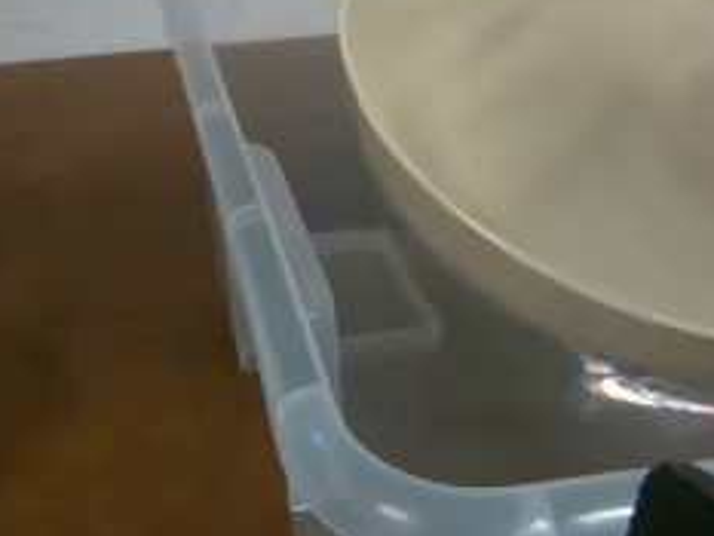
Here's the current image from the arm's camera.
From the camera, how far is the point at <136, 513> in mm? Answer: Approx. 309 millimetres
i need the depth for the point at <53, 433>
(in mm) Answer: Approx. 333 millimetres
is the point at <516, 277> closer than 500 millimetres to the camera Answer: Yep
Looking at this photo, is the point at <53, 369> farther from the camera than the point at <565, 506>? Answer: Yep
In three-dimensional space, how far apart are the point at <589, 53> and the point at <53, 369> in mm? Answer: Approx. 220 millimetres
How much distance separates the camera from the point at <589, 53> in mm? Answer: Approx. 354 millimetres
